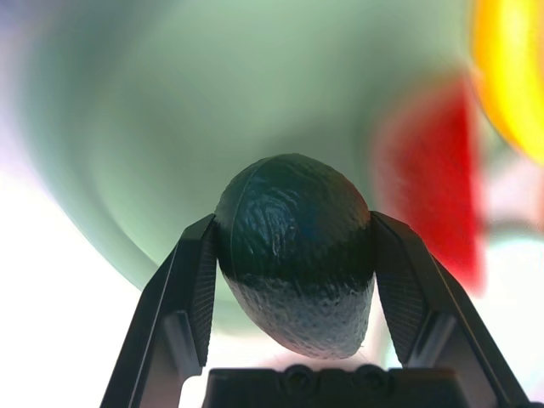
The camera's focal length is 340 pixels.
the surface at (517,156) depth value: 0.241 m.
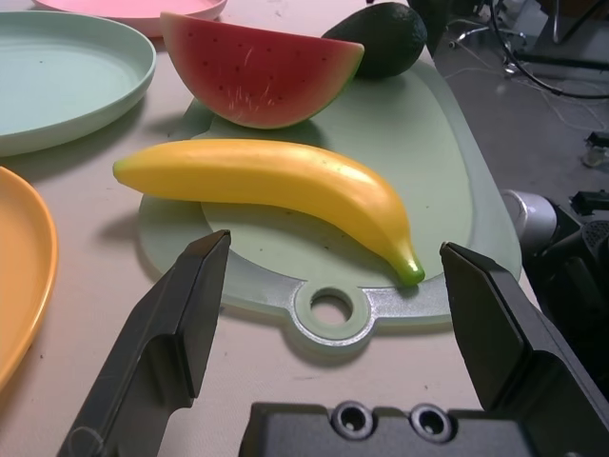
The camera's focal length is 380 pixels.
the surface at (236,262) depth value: 0.187 m.
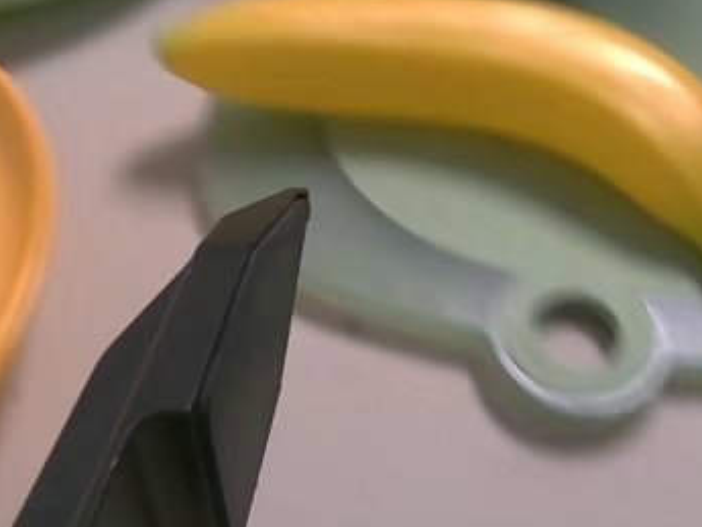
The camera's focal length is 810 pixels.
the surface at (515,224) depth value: 0.199 m.
